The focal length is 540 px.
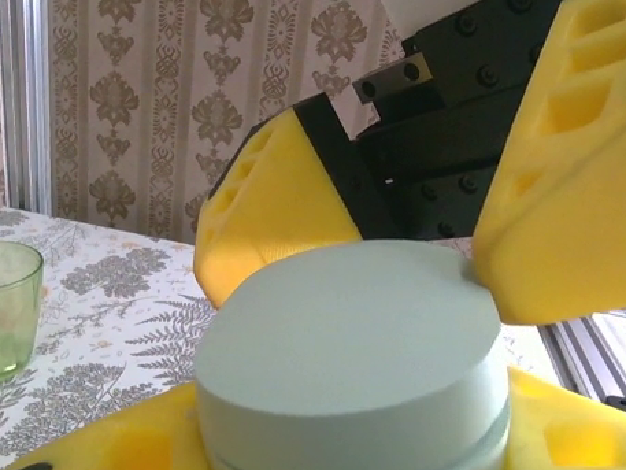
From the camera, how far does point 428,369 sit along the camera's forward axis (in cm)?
5.6

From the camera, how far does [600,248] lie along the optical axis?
7.1 cm

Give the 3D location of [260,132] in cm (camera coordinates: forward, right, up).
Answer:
(17.3, -1.7, 3.3)

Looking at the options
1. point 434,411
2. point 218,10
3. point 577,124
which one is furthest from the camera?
point 218,10

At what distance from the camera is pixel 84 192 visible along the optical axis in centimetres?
78.0

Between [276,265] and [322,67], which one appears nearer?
[276,265]

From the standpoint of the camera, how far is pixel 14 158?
2.428 ft

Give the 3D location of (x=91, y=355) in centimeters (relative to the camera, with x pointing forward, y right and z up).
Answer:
(48.7, -19.3, -10.5)

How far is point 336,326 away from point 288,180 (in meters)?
0.100

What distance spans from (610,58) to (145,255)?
0.640 metres

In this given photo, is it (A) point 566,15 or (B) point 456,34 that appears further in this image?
(B) point 456,34

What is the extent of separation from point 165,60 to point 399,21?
587 millimetres

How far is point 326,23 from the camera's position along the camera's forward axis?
0.632m

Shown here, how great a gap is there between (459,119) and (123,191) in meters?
0.686

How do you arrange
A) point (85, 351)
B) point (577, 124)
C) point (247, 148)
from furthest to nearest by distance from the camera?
point (85, 351) → point (247, 148) → point (577, 124)

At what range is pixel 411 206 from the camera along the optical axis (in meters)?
0.181

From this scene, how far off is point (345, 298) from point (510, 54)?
0.309ft

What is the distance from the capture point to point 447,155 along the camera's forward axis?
0.541 ft

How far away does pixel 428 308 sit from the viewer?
70 mm

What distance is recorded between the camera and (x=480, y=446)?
5.9 centimetres

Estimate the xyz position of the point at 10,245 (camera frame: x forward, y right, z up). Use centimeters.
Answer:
(45.9, -25.0, -0.9)

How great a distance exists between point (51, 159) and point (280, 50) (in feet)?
1.205
